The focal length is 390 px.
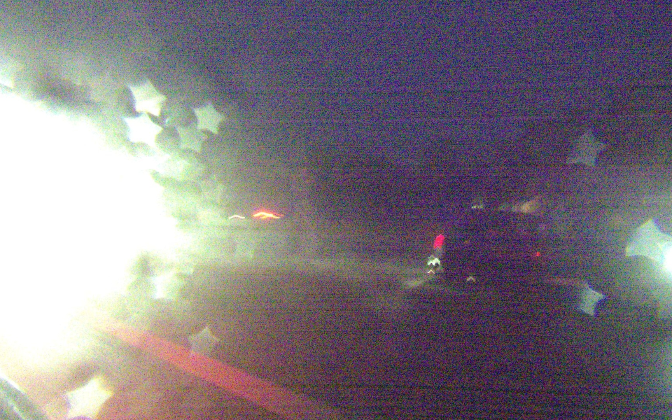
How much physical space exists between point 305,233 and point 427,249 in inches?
503

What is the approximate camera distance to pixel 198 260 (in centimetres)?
1090

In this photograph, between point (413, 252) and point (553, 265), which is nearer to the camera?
point (553, 265)

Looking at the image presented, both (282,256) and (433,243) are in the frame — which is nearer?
(433,243)

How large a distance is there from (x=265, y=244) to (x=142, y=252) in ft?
14.8

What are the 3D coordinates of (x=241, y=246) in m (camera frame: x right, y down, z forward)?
(-3.60, 1.35, 14.69)

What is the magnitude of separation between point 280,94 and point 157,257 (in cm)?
1125

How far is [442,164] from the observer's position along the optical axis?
61109mm

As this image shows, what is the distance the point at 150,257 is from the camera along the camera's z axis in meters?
11.9

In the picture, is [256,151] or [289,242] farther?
[289,242]

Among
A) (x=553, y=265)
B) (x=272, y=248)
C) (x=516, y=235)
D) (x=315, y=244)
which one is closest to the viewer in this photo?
(x=553, y=265)

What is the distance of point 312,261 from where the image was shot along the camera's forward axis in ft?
34.3

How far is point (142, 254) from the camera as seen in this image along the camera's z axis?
12655mm

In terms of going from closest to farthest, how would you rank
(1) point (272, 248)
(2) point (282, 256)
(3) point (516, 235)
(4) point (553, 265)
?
(4) point (553, 265), (3) point (516, 235), (2) point (282, 256), (1) point (272, 248)

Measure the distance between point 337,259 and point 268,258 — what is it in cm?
199

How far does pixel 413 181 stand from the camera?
5061cm

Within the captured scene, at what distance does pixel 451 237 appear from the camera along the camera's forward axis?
6.76 metres

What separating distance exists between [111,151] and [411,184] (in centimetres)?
4969

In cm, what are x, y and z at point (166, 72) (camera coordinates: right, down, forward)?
(-61, -48, 136)

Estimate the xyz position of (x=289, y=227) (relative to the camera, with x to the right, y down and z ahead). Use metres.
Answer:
(-2.45, 0.88, 20.28)

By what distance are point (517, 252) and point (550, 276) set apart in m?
0.54

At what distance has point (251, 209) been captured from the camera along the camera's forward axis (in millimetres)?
2363

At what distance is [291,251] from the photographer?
12.7 meters
